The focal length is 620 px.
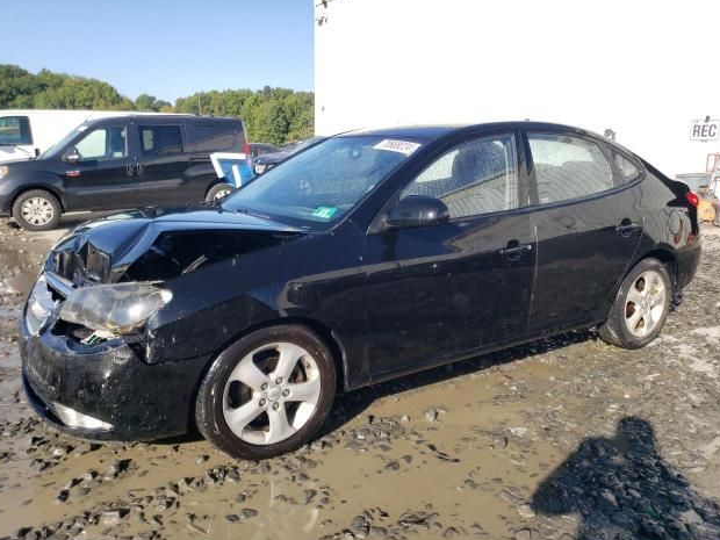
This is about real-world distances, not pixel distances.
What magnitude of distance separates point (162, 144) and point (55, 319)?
827cm

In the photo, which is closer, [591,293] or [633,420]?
[633,420]

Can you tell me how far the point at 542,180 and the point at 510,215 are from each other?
409 mm

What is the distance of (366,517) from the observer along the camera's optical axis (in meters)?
2.64

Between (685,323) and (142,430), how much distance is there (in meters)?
4.57

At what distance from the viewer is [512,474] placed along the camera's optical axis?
2969 millimetres

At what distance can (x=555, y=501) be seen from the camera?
2.75m

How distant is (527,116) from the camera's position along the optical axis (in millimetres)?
17378

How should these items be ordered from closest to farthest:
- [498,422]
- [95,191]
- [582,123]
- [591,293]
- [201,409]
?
[201,409]
[498,422]
[591,293]
[95,191]
[582,123]

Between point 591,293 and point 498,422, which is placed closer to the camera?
point 498,422

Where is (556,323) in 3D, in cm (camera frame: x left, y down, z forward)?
(-130, 35, 407)

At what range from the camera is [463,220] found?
140 inches

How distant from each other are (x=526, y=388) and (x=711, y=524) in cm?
147

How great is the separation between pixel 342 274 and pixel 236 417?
86cm

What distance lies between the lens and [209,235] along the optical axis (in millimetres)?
2951

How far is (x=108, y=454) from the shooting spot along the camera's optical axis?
312 centimetres

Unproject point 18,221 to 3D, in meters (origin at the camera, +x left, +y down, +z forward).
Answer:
(5.57, -0.79, 10.06)

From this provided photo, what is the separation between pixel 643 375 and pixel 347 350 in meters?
2.27

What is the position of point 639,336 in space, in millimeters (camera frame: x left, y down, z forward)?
(-2093, 496, 4607)

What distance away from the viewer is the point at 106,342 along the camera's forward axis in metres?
2.72

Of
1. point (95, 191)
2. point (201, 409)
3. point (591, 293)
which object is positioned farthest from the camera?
point (95, 191)

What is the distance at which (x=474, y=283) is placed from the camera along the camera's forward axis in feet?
11.7

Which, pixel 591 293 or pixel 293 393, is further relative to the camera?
pixel 591 293
